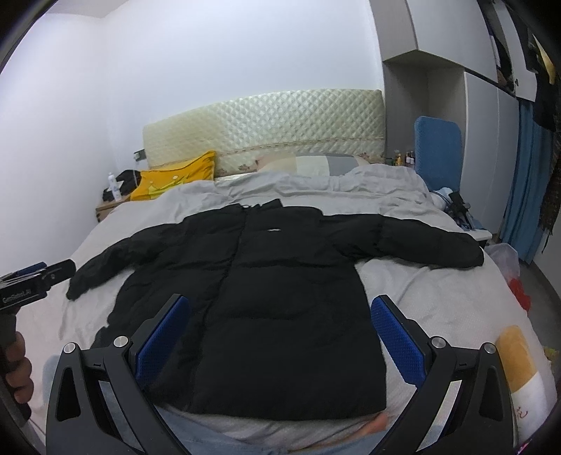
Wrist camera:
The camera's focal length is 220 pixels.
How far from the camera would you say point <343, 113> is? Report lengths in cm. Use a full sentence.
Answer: Measured from the camera, point <343, 113> is 117.0 centimetres away.
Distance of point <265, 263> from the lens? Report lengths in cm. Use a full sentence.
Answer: The camera is separated from point <265, 263> by 48.2 centimetres.
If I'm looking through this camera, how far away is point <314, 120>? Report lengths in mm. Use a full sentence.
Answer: Along the camera's viewing axis, point <314, 120> is 1214 millimetres out.
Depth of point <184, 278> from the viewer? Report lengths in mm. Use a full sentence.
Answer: The camera sees point <184, 278> at a depth of 451 millimetres.
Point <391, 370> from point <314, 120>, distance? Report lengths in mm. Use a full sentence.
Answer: The distance of point <391, 370> from point <314, 120> is about 1337 millimetres.
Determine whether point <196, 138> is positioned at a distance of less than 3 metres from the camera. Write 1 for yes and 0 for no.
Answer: 1
